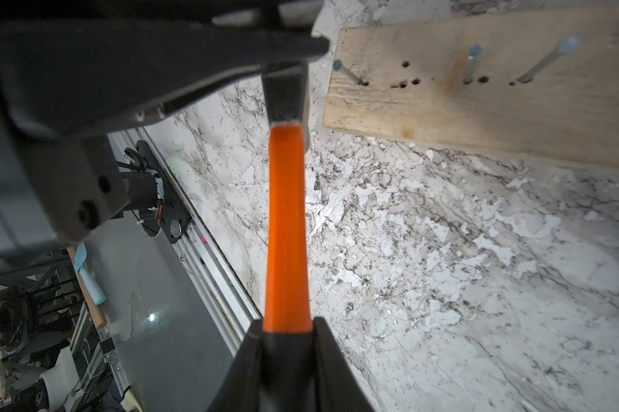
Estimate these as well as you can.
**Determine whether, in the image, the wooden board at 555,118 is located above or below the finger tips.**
Above.

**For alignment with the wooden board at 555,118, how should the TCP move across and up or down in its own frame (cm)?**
16.1 cm to the right / 6.2 cm up.

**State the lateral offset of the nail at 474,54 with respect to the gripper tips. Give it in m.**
0.123 m to the right.

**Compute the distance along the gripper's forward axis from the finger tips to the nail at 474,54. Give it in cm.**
About 11.6 cm.

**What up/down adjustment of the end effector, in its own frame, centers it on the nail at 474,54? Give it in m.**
0.095 m up.

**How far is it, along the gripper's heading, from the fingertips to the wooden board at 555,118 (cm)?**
About 8.5 cm.

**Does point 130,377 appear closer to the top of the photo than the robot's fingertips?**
No.

